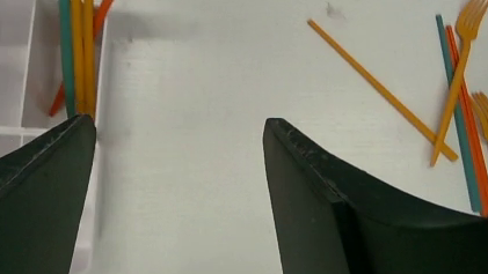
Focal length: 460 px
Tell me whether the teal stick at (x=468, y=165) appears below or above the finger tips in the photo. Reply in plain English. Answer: In the photo, the teal stick at (x=468, y=165) is below the finger tips.
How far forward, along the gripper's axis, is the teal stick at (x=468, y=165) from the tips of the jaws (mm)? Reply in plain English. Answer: Roughly 117 mm.
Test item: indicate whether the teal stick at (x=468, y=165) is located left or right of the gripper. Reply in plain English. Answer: Right, I think.
